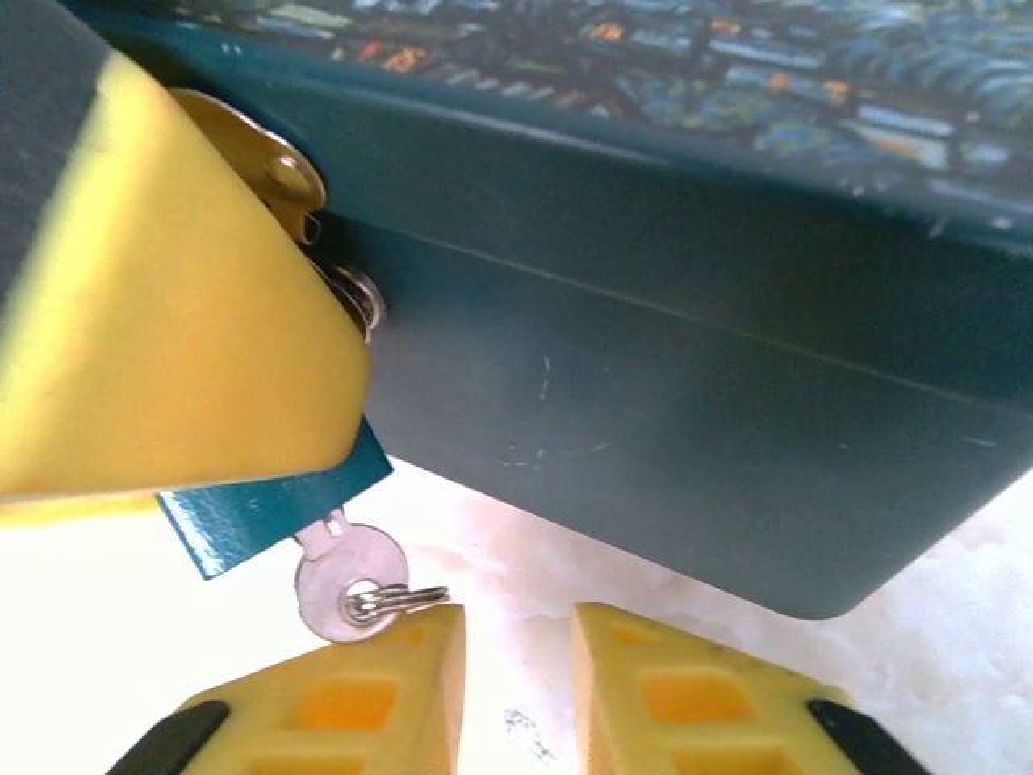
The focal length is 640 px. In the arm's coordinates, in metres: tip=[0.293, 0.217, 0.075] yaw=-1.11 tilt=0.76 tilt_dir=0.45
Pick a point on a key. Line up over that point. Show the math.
Key: at (344, 582)
Spot straight below the gripper: (518, 620)
Error right in the image ≈ -0.021 m
Error up in the image ≈ 0.007 m
Image right, in the arm's axes = (cos(yaw), sin(yaw)) = (cos(-1.11), sin(-1.11)) = (0.445, -0.896)
Image up, in the arm's axes = (-sin(yaw), cos(yaw)) = (0.896, 0.445)
Move = error right * image right + error up * image up = -0.021 * (0.445, -0.896) + 0.007 * (0.896, 0.445) = (-0.003, 0.022) m
New position = tip + move = (0.293, 0.217) + (-0.003, 0.022) = (0.290, 0.239) m
Distance to move = sqrt((-0.003)^2 + 0.022^2) = 0.022 m
Lined up before moving (within 0.02 m)? 0.022 >= 0.02, so no
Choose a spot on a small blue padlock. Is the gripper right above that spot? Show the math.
Small blue padlock: at (267, 514)
Spot straight below the gripper: (518, 620)
Error right in the image ≈ -0.028 m
Error up in the image ≈ 0.014 m
Image right, in the arm's axes = (cos(yaw), sin(yaw)) = (cos(-1.11), sin(-1.11)) = (0.445, -0.896)
Image up, in the arm's axes = (-sin(yaw), cos(yaw)) = (0.896, 0.445)
Move = error right * image right + error up * image up = -0.028 * (0.445, -0.896) + 0.014 * (0.896, 0.445) = (0.000, 0.031) m
New position = tip + move = (0.293, 0.217) + (0.000, 0.031) = (0.293, 0.248) m
Distance to move = sqrt(0.000^2 + 0.031^2) = 0.031 m
Lined up (within 0.02 m)? 0.031 >= 0.02, so no
